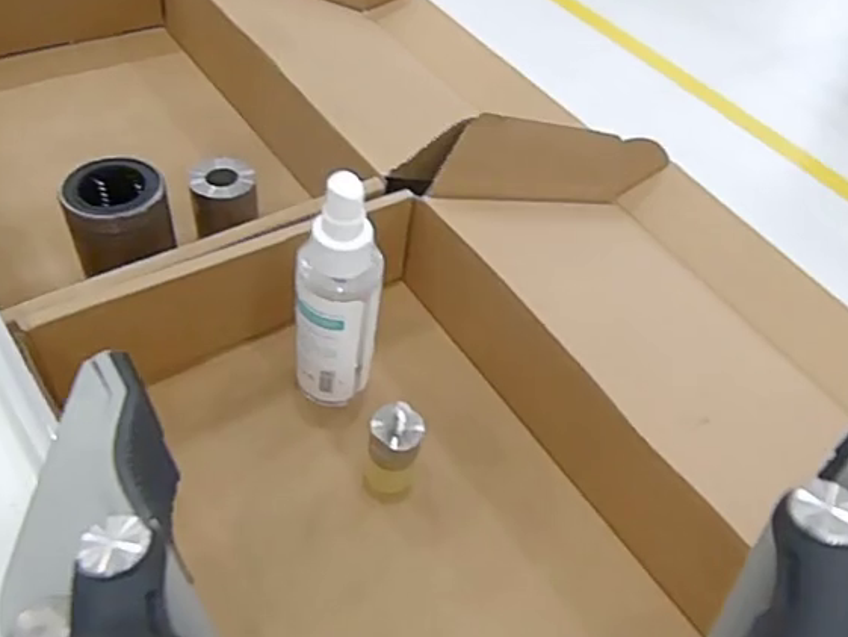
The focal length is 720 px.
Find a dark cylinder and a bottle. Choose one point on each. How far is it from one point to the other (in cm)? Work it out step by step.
Dark cylinder: at (117, 214), depth ~ 36.3 cm
Bottle: at (339, 304), depth ~ 33.6 cm
Offset in the image plane ~ 12.9 cm
Depth offset = 36.3 - 33.6 = 2.7 cm
Total distance = sqrt(offset in the image plane**2 + depth offset**2) = sqrt(12.9**2 + 2.7**2) = 13.2 cm
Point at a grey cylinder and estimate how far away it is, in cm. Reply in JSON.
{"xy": [224, 197], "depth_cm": 41.4}
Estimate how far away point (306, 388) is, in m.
0.394
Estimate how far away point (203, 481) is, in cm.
35.5
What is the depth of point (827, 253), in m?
1.643
